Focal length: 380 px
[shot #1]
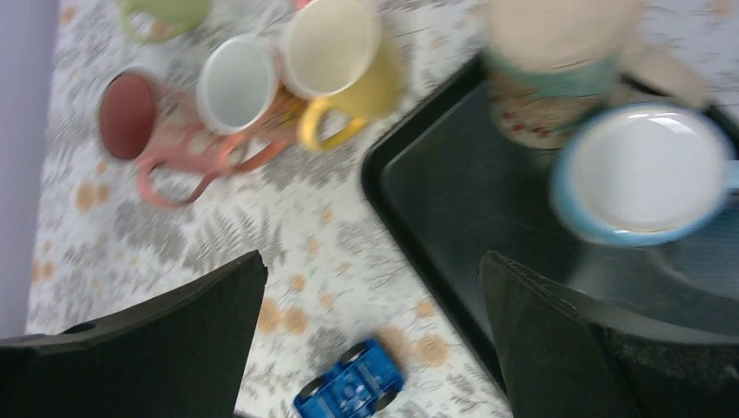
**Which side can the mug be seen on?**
right

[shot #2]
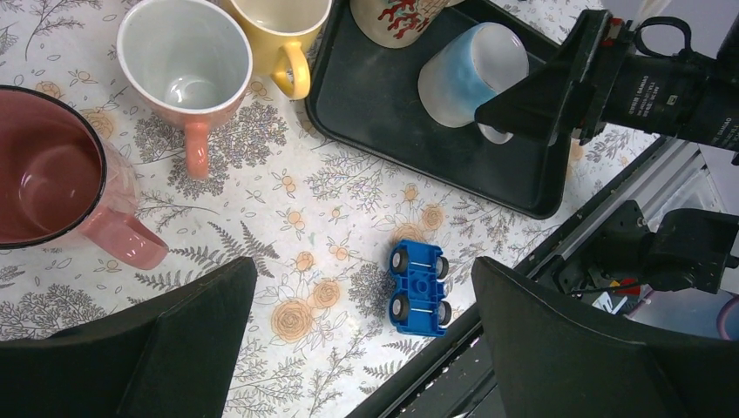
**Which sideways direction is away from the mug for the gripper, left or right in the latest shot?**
right

